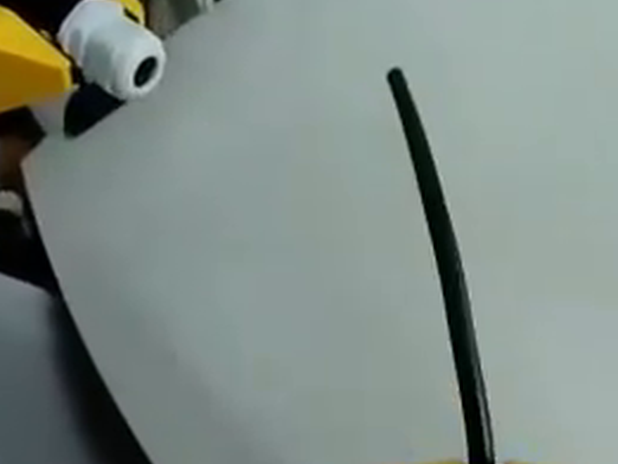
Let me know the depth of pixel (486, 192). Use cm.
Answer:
24.9 cm.
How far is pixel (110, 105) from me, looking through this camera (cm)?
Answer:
51.3 cm.
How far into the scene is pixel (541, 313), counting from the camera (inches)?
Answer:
7.6 in.
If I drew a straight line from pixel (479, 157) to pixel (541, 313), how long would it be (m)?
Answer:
0.108 m.
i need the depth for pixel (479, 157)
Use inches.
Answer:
10.6 in.
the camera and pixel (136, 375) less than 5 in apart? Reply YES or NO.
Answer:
NO.
